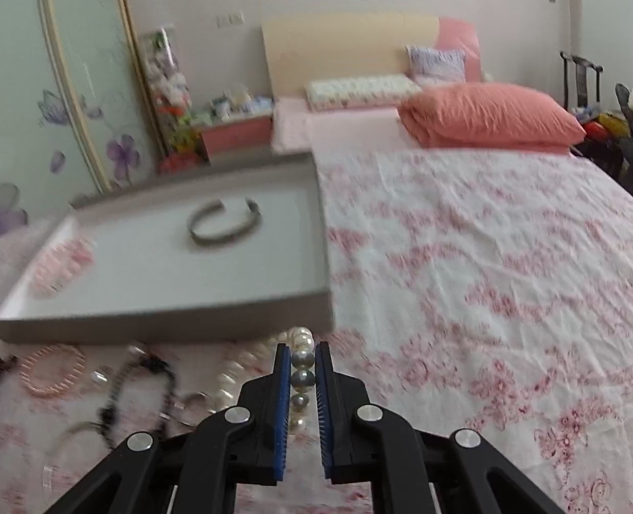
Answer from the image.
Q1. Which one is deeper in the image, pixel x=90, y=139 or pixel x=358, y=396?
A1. pixel x=90, y=139

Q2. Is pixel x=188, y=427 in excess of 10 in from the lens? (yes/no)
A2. no

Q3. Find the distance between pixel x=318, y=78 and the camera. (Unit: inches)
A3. 73.1 in

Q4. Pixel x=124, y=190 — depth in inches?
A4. 12.9 in

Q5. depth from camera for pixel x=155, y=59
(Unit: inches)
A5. 60.5 in

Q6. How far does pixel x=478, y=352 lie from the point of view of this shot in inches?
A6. 6.2 in

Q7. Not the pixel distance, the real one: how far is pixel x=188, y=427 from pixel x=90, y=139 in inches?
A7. 65.7 in

